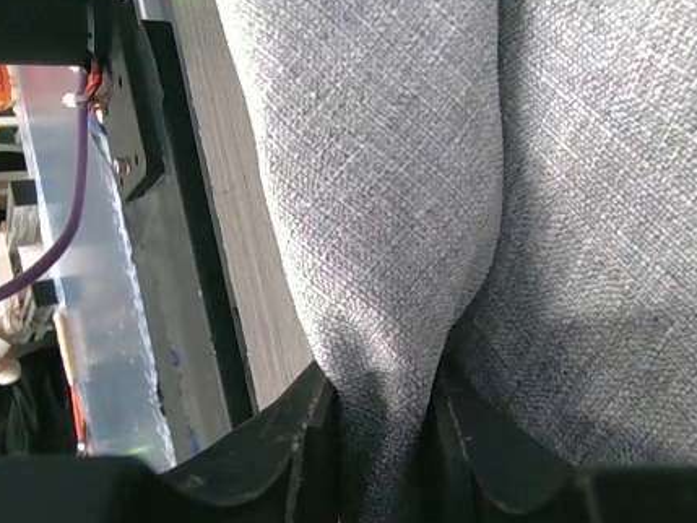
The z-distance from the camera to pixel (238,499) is 6.0 cm.
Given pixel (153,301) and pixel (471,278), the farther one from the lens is pixel (153,301).
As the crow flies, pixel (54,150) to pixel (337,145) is 57.2 cm.
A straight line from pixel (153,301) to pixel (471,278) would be 28.0 cm long.
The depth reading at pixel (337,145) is 11.1 cm.
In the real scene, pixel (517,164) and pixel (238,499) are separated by 8.2 cm, point to point.
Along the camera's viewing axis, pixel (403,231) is 11.2 cm out.
